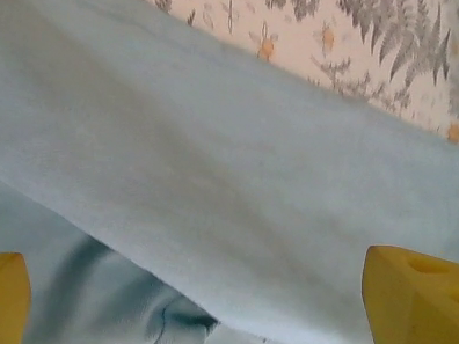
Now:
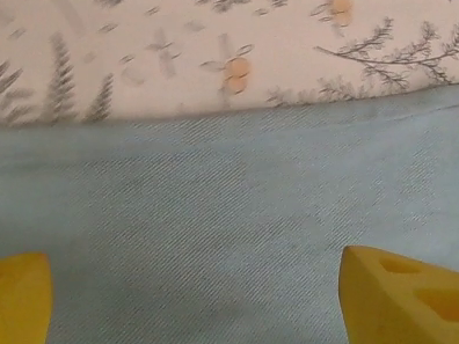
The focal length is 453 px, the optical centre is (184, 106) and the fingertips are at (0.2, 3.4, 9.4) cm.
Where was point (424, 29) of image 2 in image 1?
[365, 75]
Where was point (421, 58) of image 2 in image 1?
[360, 92]
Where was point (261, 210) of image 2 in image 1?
[246, 129]
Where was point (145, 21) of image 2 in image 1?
out of view
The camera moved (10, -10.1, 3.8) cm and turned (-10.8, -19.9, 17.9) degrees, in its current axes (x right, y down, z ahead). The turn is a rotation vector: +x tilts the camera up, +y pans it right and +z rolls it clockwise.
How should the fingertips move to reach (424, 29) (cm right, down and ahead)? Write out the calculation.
Same point in image 1: (365, 75)
Lens distortion: small
With the camera's turn undone = (365, 75) rotated by (10.8, 19.9, -17.9) degrees = (559, -132)
Disparity in y = -132 − 29 = -161 px
Pixels from centre = -132 − 106 = -238 px
Depth = (focal length × move down − pixels from centre × move ahead) / disparity = (453 × (-10.1) − (-238) × 3.8) / (-161) = (-4575.3 − (-904.4)) / (-161) = -3670.9 / (-161) = 22.8 cm
Right of the camera ≈ 12.2 cm
Down from the camera ≈ -3.9 cm
From the fingertips = (right, down, depth) − fingertips = (12.2, -3.9, 22.8) − (0.2, 3.4, 9.4) = (12.0, -7.3, 13.4) cm
Between the fingers? no
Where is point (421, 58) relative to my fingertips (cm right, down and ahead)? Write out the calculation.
Same point in image 1: (360, 92)
Lens distortion: small
With the camera's turn undone = (360, 92) rotated by (10.8, 19.9, -17.9) degrees = (557, -107)
Disparity in y = -107 − 58 = -165 px
Pixels from centre = -107 − 106 = -213 px
Depth = (focal length × move down − pixels from centre × move ahead) / disparity = (453 × (-10.1) − (-213) × 3.8) / (-165) = (-4575.3 − (-809.4)) / (-165) = -3765.9 / (-165) = 22.8 cm
Right of the camera = (x − centre x) × depth / focal length = (421 − 184) × 22.8 / 453 = 11.9 cm
Down from the camera = (y − centre y) × depth / focal length = (58 − 106) × 22.8 / 453 = -2.4 cm
From the fingertips = (right, down, depth) − fingertips = (11.9, -2.4, 22.8) − (0.2, 3.4, 9.4) = (11.7, -5.8, 13.4) cm
Between the fingers? no
